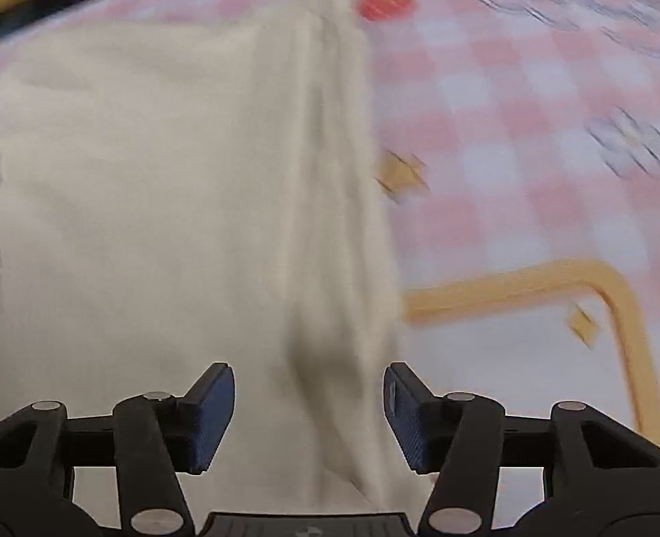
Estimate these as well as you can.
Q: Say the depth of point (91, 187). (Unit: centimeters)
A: 25.2 centimeters
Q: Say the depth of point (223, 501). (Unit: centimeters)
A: 17.9 centimeters
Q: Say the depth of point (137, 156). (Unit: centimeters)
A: 25.5 centimeters
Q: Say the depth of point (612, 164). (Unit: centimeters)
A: 20.6 centimeters
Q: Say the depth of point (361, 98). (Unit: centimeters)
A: 24.3 centimeters
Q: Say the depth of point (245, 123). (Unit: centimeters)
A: 24.9 centimeters
